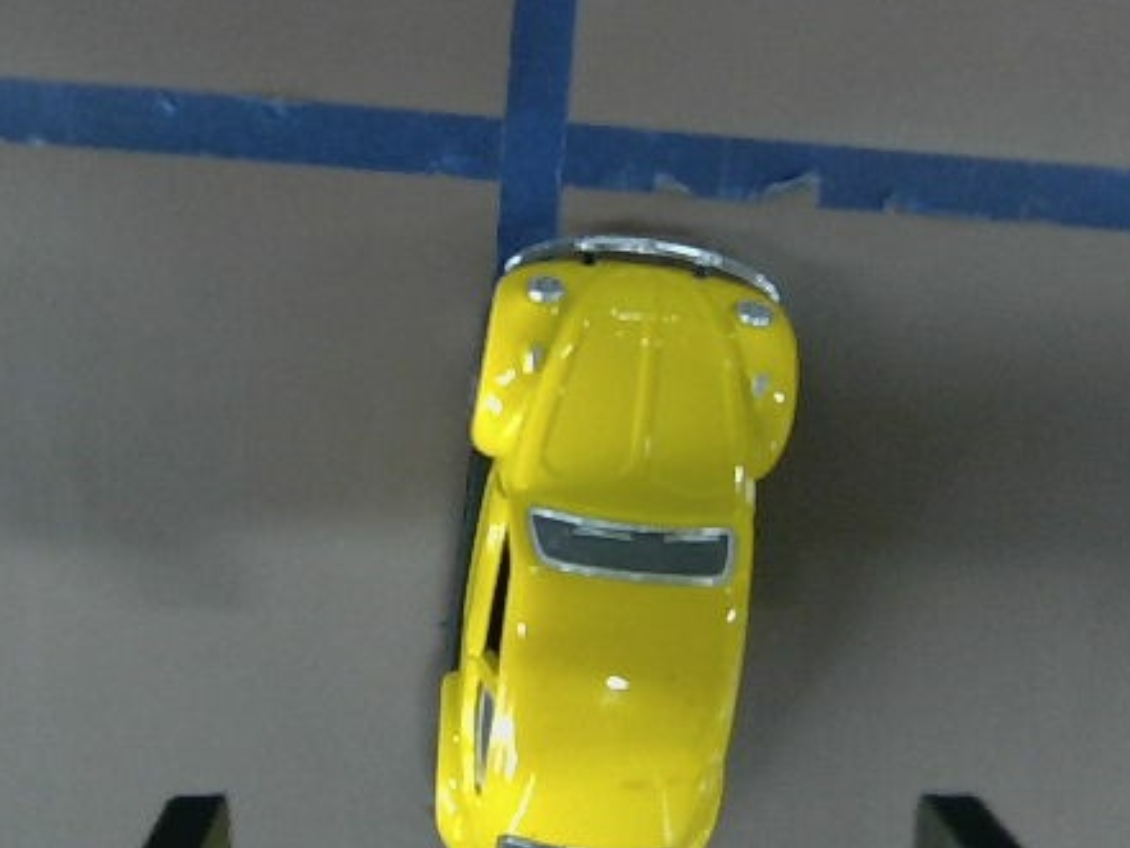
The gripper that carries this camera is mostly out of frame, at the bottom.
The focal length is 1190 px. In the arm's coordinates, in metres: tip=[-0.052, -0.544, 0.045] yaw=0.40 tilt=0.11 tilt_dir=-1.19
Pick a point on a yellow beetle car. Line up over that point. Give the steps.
Yellow beetle car: at (634, 411)
Where the gripper would land: (561, 800)
Gap right in the image ≈ 0.011 m
Gap up in the image ≈ 0.055 m
Image right, in the arm's axes = (cos(yaw), sin(yaw)) = (cos(0.40), sin(0.40)) = (0.921, 0.389)
Image up, in the arm's axes = (-sin(yaw), cos(yaw)) = (-0.389, 0.921)
Move = gap right × image right + gap up × image up = 0.011 × (0.921, 0.389) + 0.055 × (-0.389, 0.921) = (-0.011, 0.055) m
New position = tip + move = (-0.052, -0.544) + (-0.011, 0.055) = (-0.063, -0.489) m
Distance to move = √((-0.011)² + 0.055²) = 0.056 m
Lined up already (within 0.02 m)? 0.056 ≥ 0.02, so no
